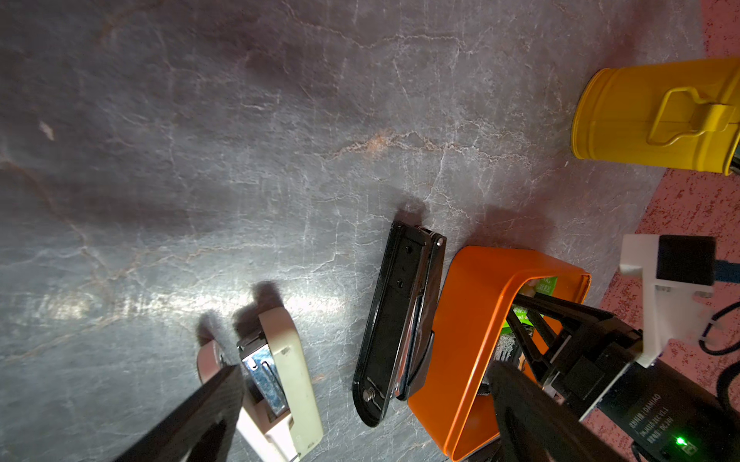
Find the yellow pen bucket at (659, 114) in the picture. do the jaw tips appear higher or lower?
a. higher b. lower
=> b
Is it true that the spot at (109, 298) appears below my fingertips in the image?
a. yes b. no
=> b
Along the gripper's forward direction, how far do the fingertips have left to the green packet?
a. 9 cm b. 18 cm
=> b
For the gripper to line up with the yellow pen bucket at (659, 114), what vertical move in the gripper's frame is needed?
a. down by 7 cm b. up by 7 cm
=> b
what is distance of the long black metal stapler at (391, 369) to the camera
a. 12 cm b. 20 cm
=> b
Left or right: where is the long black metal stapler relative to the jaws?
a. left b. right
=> b
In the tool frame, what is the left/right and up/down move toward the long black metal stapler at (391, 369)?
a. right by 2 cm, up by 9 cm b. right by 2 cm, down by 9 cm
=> b
